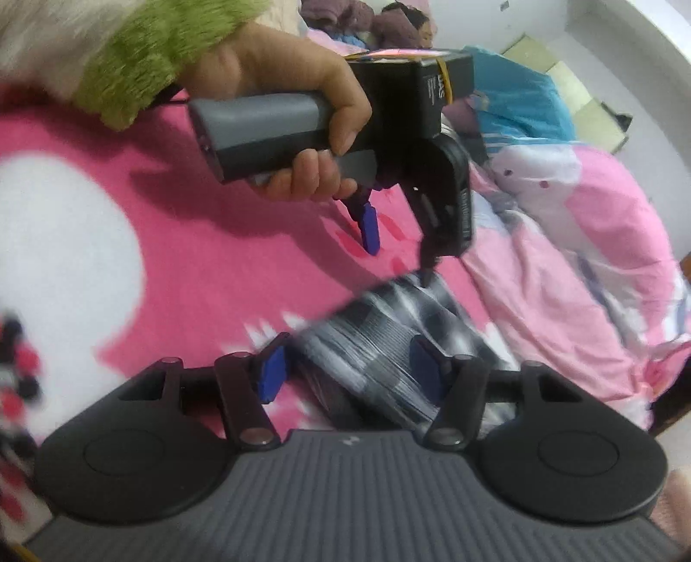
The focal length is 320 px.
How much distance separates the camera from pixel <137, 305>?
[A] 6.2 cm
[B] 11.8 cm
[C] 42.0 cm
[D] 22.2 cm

[B] 11.8 cm

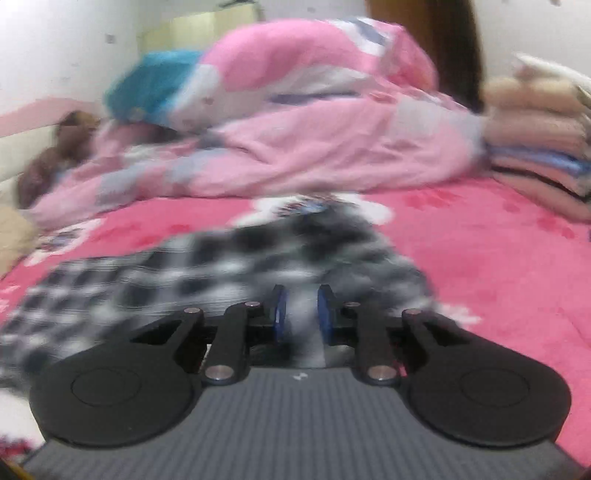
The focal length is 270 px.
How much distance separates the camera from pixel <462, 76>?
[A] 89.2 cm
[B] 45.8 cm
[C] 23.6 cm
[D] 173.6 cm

[D] 173.6 cm

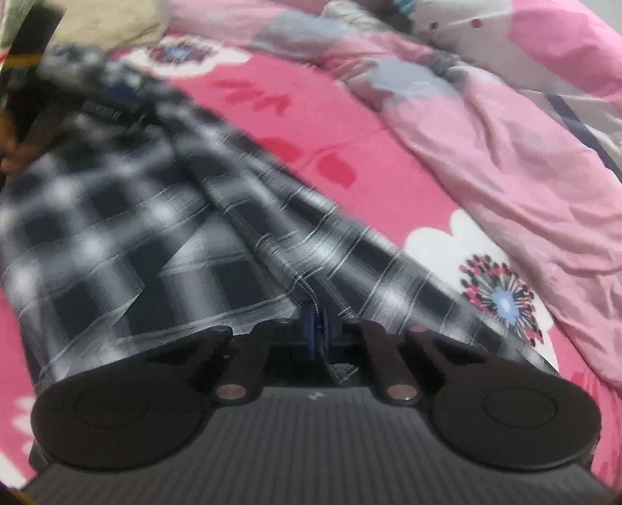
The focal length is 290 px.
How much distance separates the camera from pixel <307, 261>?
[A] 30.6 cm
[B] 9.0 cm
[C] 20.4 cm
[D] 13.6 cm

[C] 20.4 cm

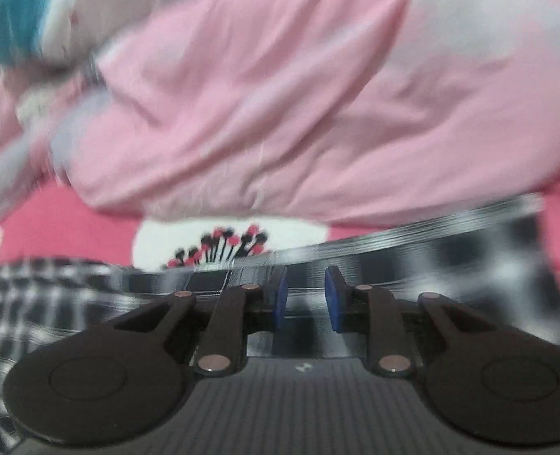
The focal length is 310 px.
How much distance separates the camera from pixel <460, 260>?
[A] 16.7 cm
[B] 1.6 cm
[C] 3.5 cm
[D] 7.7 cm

[A] 16.7 cm

